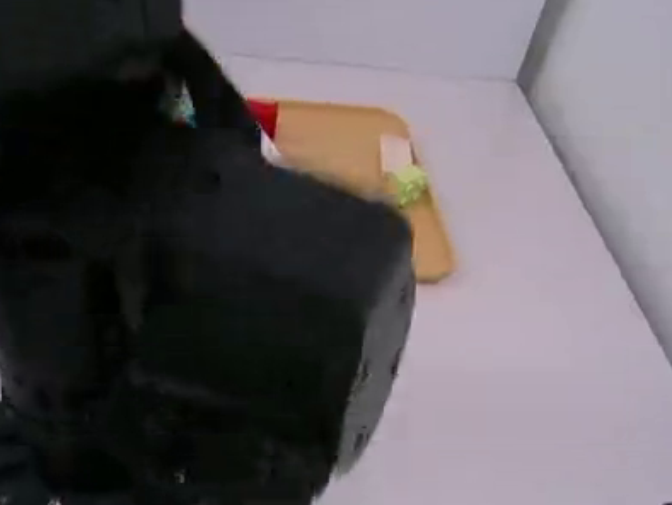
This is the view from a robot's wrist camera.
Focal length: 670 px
What is the true 3D distance from pixel [399, 74] to pixel [101, 430]?
A) 43.3cm B) 25.4cm C) 14.9cm D) 73.9cm
D
Tell me how far it is between pixel [442, 261] and pixel [580, 418].
A) 27.1cm B) 18.2cm
B
Relative to pixel [208, 156], how far back does pixel [405, 405] sit?
A) 32.7cm B) 65.1cm
A
Going by depth from the camera, is pixel [580, 418] the nearer one relative to pixel [55, 408]?
A) Yes B) No
B
